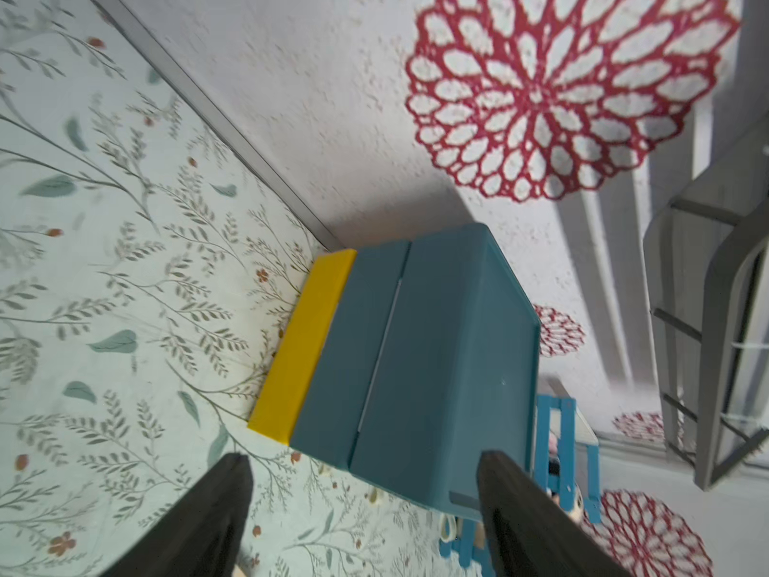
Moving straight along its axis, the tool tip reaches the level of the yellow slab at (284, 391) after 17.6 centimeters.
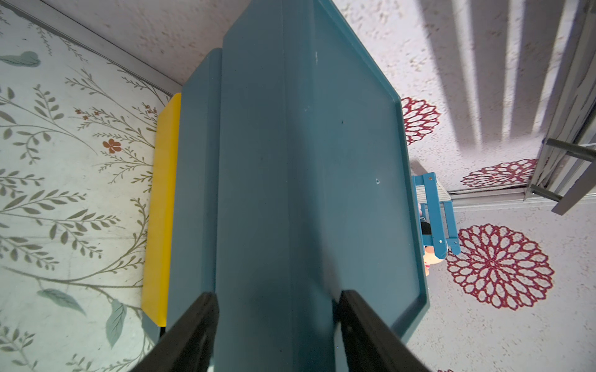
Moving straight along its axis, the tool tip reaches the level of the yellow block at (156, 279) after 6.0 centimeters.
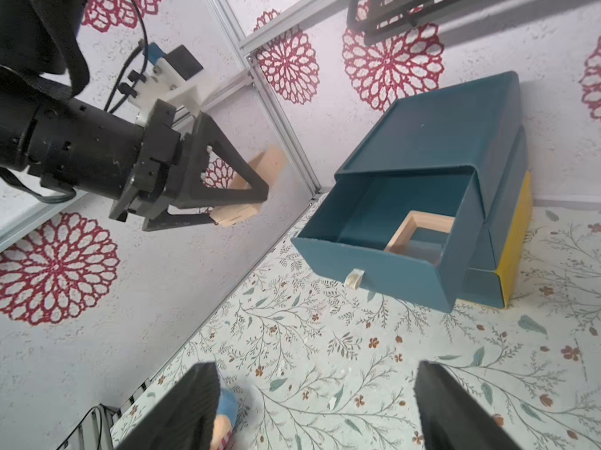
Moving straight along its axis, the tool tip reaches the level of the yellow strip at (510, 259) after 27.4 centimeters.
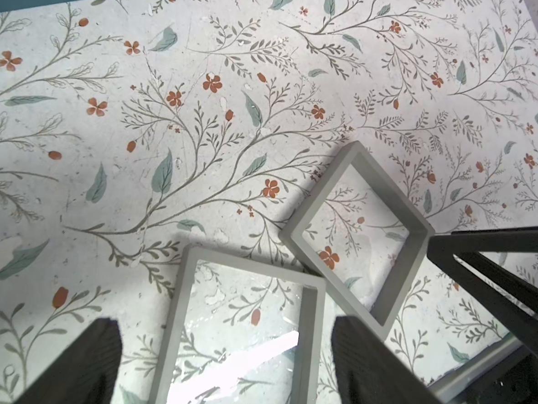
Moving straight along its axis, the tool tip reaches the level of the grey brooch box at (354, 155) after 18.1 centimeters.
